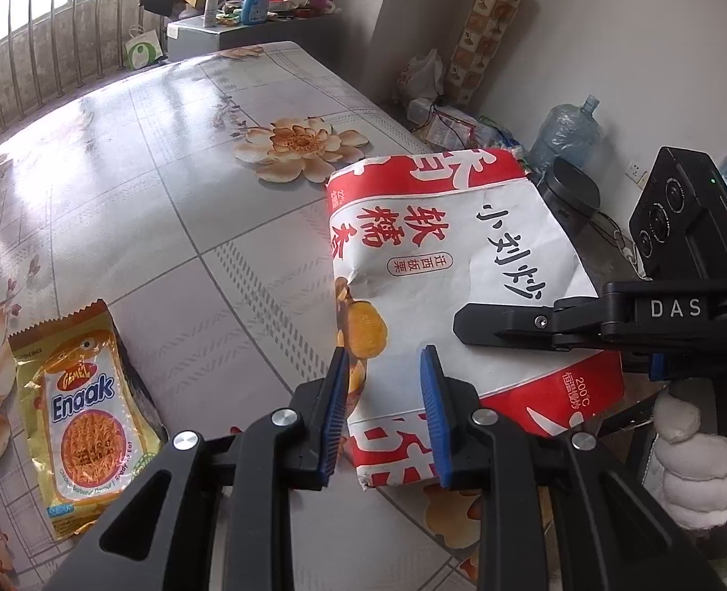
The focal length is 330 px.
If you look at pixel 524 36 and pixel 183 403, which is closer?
pixel 183 403

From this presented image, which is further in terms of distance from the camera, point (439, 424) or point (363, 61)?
point (363, 61)

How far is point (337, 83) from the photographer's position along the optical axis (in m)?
0.34

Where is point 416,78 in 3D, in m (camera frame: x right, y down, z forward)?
(0.226, -0.984, 1.247)

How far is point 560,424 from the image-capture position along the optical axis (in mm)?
111

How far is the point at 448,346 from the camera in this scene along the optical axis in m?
0.13

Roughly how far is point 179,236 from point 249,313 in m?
0.07

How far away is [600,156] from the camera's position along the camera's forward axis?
1.19m

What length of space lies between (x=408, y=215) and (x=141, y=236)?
16.4 centimetres

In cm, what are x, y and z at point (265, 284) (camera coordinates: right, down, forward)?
(-5.3, -0.6, 17.3)

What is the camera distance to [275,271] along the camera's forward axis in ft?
0.59

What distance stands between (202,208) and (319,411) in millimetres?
171

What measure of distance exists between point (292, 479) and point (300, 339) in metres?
0.10

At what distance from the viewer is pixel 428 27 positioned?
3.722 ft

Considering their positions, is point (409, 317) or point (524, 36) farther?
point (524, 36)

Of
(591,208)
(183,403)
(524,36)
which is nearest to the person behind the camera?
(183,403)

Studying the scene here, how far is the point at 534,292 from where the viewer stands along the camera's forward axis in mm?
139

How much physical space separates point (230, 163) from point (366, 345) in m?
0.18

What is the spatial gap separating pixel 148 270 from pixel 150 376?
0.06 metres

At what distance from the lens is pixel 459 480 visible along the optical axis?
0.06m

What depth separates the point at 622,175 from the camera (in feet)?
3.80

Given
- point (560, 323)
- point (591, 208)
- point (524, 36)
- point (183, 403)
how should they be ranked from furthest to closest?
point (524, 36)
point (591, 208)
point (183, 403)
point (560, 323)

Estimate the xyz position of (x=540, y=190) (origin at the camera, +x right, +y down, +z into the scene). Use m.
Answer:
(0.668, -0.393, 1.067)
